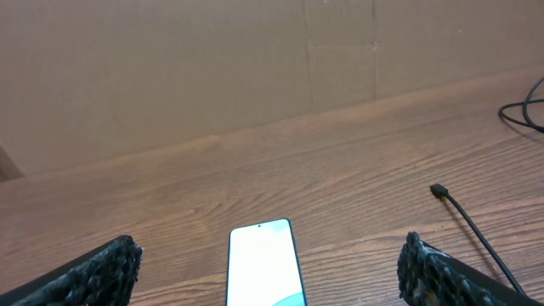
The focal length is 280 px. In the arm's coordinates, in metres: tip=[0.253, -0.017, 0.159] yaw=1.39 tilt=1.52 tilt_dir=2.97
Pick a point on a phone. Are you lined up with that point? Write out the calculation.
Phone: at (263, 274)
Going straight down, the gripper lands: below the image
Gap right in the image ≈ -0.035 m
Gap up in the image ≈ 0.115 m
Image right, in the arm's axes = (cos(yaw), sin(yaw)) = (cos(1.39), sin(1.39)) = (0.180, 0.984)
Image up, in the arm's axes = (-sin(yaw), cos(yaw)) = (-0.984, 0.180)
Move = gap right × image right + gap up × image up = -0.035 × (0.180, 0.984) + 0.115 × (-0.984, 0.180) = (-0.119, -0.014) m
Goal = tip + move = (0.253, -0.017) + (-0.119, -0.014) = (0.134, -0.031) m
Distance to move = √((-0.119)² + (-0.014)²) = 0.120 m
Lined up (within 0.02 m)? 0.120 ≥ 0.02, so no
